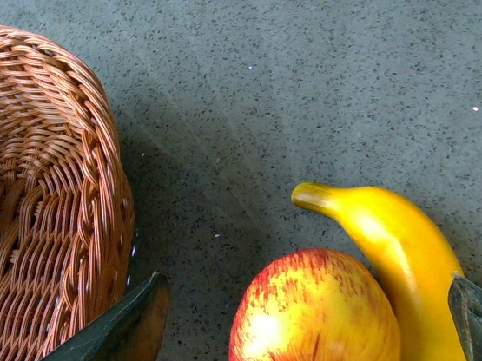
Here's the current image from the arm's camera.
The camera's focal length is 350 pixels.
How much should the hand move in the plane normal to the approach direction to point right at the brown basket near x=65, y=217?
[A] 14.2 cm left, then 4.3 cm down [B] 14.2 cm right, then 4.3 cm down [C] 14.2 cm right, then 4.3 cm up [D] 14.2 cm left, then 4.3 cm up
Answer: A
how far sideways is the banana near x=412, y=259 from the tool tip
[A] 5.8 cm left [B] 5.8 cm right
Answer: B
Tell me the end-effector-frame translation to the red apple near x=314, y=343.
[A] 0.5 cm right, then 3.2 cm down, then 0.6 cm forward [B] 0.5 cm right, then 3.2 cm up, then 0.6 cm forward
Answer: A
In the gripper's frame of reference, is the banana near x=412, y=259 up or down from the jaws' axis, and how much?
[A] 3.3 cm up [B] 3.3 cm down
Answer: B
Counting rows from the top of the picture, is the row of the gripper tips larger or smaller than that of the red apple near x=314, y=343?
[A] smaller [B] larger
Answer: A
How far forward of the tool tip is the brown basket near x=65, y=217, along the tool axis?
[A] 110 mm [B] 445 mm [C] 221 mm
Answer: A
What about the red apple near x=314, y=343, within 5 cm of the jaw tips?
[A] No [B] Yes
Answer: B
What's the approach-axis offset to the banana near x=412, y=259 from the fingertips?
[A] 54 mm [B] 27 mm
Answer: A
